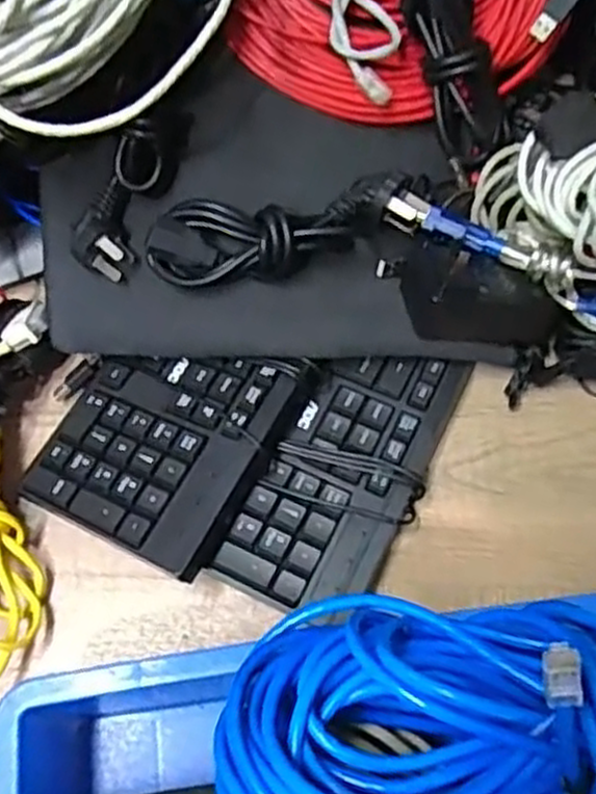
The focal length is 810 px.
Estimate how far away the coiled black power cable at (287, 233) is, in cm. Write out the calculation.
Endpoints: (146, 252), (398, 218)
Actual size ~ 15.4 cm
Size in pixels = sqrt((398 - 146)**2 + (252 - 218)**2) = 254 px
Distance from the camera = focal length * actual size / size in pixels = 810 * 15.4 / 254 = 49.1 cm
